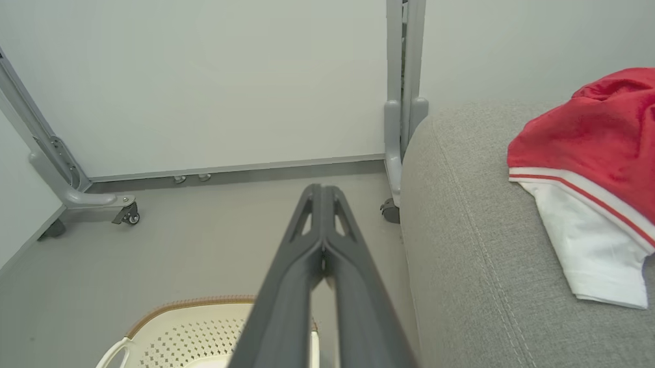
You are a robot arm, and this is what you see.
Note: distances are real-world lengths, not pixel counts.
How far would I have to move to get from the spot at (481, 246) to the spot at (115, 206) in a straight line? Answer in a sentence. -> From the spot at (481, 246) to the spot at (115, 206) it is 93.1 cm.
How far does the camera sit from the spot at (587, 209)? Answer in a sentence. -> The range from the camera to the spot at (587, 209) is 26.0 cm.
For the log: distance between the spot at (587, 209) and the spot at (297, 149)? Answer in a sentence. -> Measured point to point, the spot at (587, 209) and the spot at (297, 149) are 71.2 cm apart.
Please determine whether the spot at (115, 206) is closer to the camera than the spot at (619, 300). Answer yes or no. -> no
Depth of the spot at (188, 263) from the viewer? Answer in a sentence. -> The spot at (188, 263) is at a depth of 77.3 cm.
